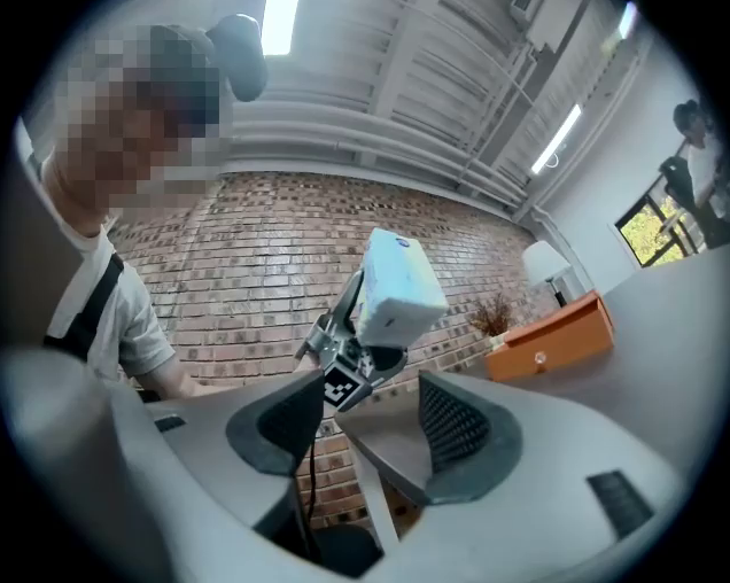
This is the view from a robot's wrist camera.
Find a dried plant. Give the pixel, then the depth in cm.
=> (497, 312), 66 centimeters
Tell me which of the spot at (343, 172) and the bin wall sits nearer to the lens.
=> I can't spot any bin wall.
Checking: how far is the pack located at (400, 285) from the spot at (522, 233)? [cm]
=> Around 388 centimeters, point to point.
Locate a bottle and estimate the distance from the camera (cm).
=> This photo doesn't show any bottle.
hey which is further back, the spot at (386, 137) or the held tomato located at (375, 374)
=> I can't find the held tomato in this picture.
